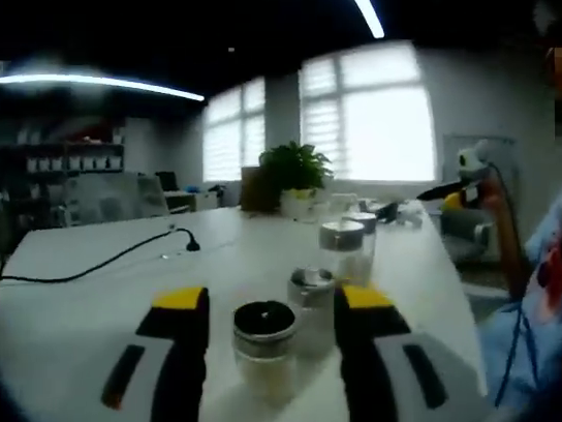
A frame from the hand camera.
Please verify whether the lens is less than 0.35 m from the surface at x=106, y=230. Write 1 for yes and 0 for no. 0
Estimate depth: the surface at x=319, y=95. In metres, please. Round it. Approx. 2.59 m.
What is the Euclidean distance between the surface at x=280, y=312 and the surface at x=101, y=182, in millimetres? Approx. 1422 mm.
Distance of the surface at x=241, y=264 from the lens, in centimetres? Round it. Approx. 46 cm.
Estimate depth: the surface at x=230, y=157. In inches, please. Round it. Approx. 148 in.
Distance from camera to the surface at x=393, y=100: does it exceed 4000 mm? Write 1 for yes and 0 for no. 0
